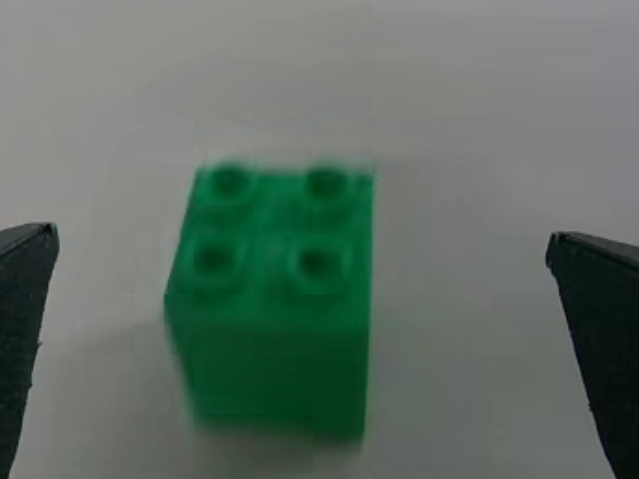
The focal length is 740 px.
**Question:** The spot at pixel x=345, y=256 is how far from the camera? Tell me briefly.
**Answer:** Roughly 4.2 inches.

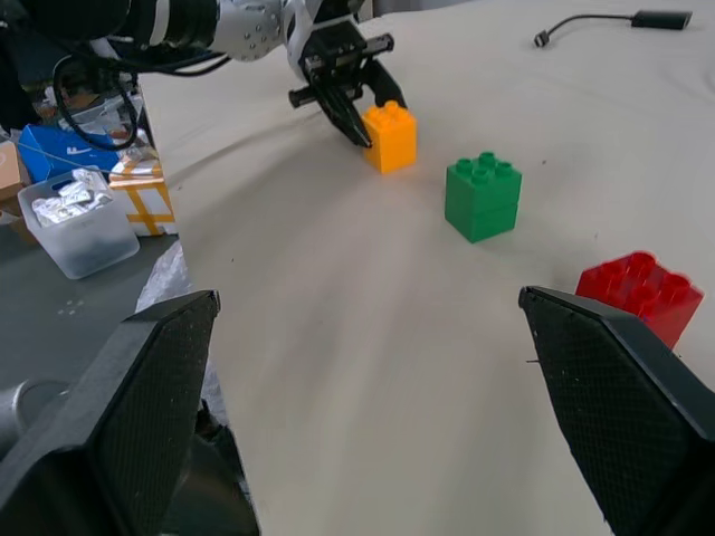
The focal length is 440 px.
**Question:** The spot at pixel x=48, y=394 is how far from the camera? Tell me briefly.
**Answer:** Roughly 14.0 inches.

